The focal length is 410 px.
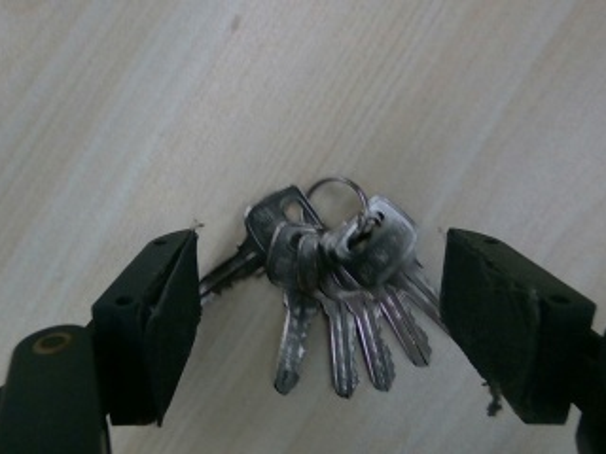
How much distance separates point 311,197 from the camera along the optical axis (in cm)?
12.2

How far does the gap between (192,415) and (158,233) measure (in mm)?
57

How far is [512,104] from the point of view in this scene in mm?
122

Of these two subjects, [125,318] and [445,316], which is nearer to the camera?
[125,318]

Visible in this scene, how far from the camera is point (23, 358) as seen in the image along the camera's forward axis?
6.0 cm

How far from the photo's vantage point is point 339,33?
0.391ft

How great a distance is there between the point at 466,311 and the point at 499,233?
45 mm

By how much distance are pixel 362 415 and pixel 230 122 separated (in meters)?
0.097

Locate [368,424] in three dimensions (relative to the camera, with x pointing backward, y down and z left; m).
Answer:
(-0.127, 0.061, -0.020)

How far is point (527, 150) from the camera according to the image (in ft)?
0.404

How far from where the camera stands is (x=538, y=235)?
12.5 centimetres

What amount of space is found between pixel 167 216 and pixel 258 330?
44 mm

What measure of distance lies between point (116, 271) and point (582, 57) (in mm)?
151

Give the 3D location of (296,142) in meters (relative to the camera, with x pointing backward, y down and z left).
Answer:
(-0.121, -0.025, 0.002)

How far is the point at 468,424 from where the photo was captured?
0.420 feet

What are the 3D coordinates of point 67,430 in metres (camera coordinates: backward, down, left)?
(-0.048, 0.024, 0.028)

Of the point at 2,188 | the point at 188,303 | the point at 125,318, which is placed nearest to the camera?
the point at 125,318

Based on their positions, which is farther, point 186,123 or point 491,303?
point 186,123

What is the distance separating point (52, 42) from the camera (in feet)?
0.382

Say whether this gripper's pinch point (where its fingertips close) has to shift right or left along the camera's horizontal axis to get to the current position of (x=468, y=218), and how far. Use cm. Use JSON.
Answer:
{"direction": "right", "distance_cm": 4.4}

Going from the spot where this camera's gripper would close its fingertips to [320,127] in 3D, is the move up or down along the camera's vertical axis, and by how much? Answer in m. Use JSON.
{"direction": "up", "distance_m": 0.037}

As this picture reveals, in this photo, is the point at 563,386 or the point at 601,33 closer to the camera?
the point at 563,386

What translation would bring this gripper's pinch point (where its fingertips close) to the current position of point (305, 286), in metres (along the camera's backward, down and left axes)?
(-0.009, 0.010, 0.005)

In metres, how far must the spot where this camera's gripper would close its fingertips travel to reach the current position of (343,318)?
0.023

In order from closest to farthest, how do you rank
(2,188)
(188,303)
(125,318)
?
(125,318) < (188,303) < (2,188)

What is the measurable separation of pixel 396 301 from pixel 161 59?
0.326 feet

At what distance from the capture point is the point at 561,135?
123 millimetres
